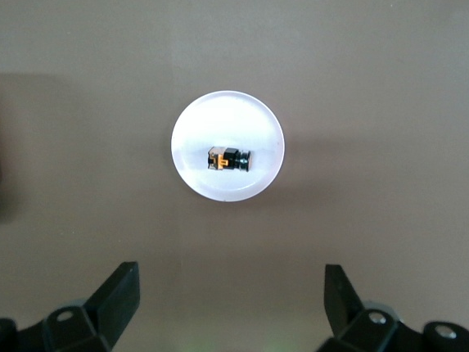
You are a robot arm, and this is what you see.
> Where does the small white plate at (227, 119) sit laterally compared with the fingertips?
0.033 m to the left
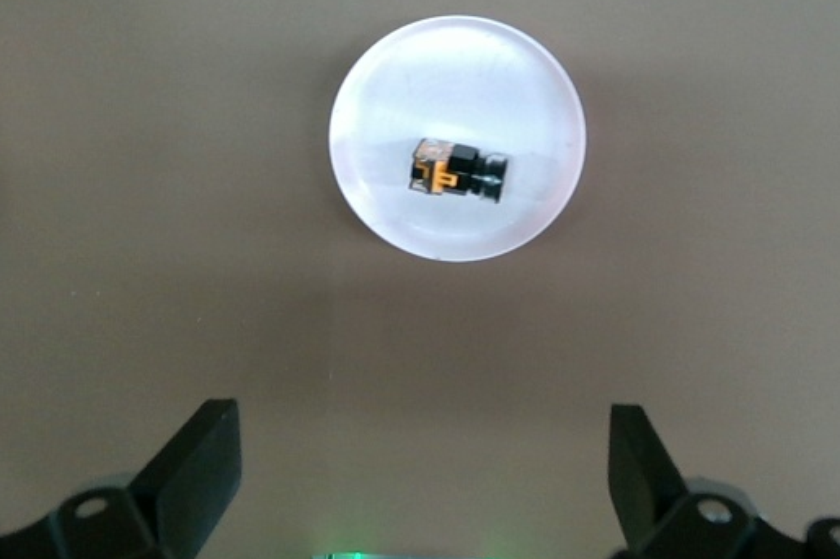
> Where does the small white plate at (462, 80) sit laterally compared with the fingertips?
0.007 m to the right
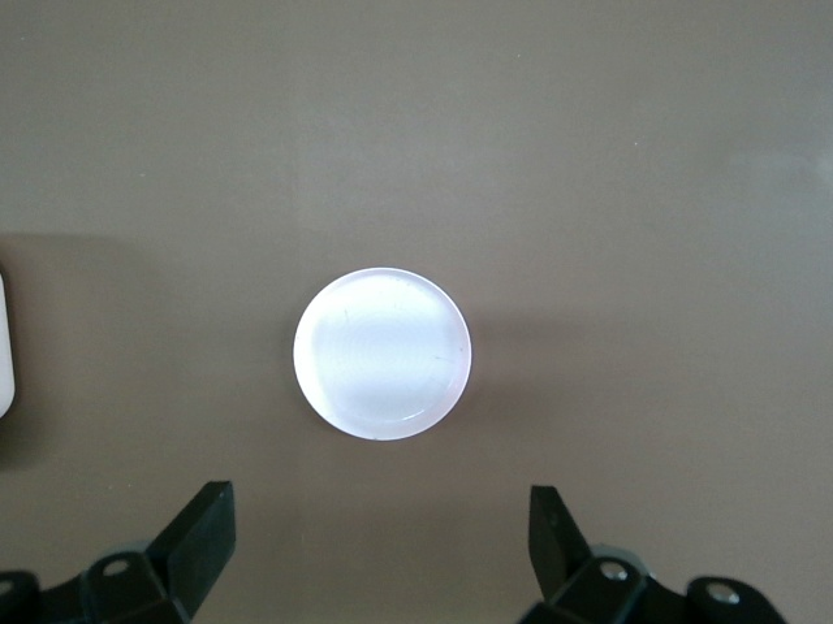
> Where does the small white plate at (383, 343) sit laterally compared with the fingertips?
0.025 m to the left
